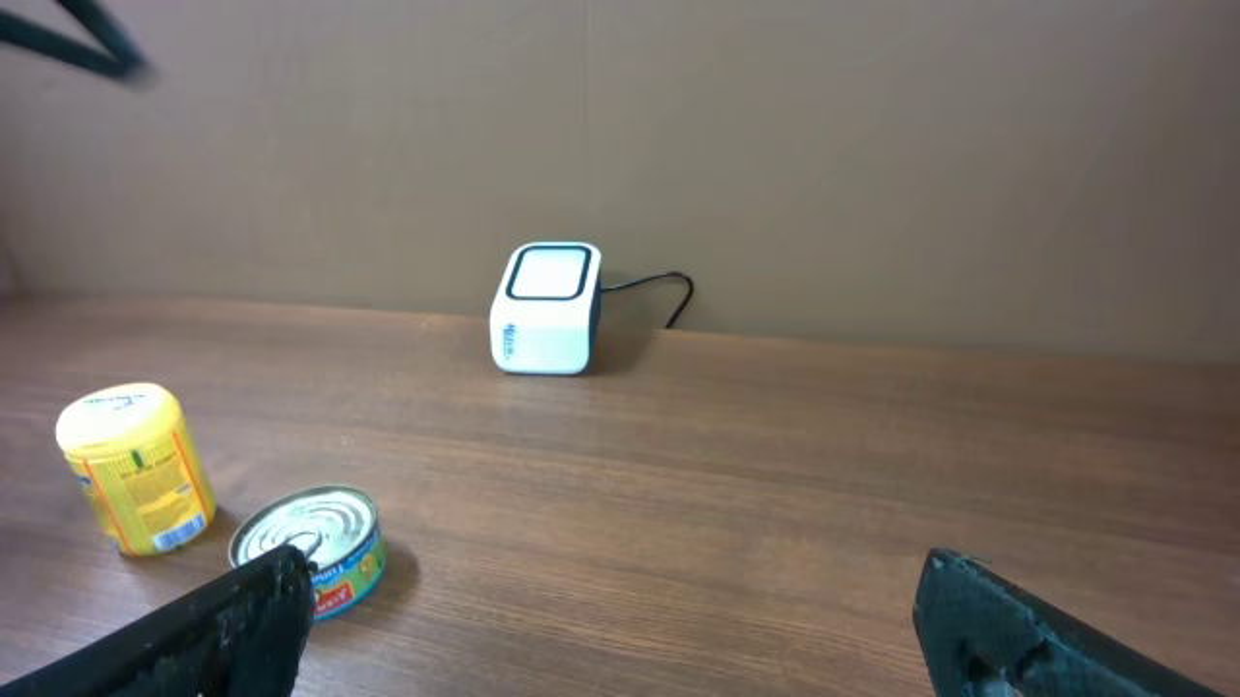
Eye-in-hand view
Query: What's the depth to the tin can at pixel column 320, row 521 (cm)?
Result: Its depth is about 34.0 cm.
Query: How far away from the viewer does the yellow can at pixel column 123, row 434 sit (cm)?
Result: 33.6 cm from the camera.
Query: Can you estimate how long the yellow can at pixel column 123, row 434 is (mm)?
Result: About 100 mm.
